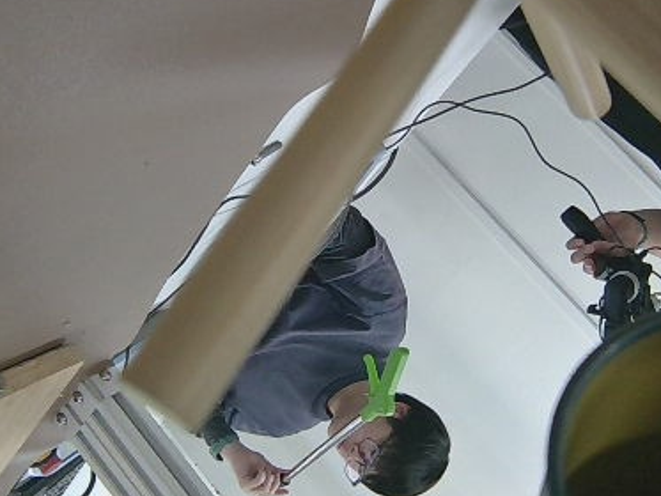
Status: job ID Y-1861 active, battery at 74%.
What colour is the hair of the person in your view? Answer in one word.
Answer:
Black
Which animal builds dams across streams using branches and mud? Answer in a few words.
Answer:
The beaver
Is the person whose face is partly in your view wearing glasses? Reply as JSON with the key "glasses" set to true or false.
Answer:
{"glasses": true}
Tell me the distance from the camera to pixel 144,273. (in millimeters)
Answer:
539 mm.
Estimate the camera's range to the spot near 328,142. (in millimeters)
Answer:
103 mm.
Now find how far pixel 344,73 is from pixel 94,91. (in millimeters)
Answer:
237 mm.
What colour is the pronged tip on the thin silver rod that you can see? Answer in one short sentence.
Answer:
The pronged tip is bright green.
Is it pixel 112,201 or pixel 341,193 that's farther from the camera?
Answer:
Pixel 112,201.
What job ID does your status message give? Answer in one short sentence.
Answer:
The job ID is Y-1861.
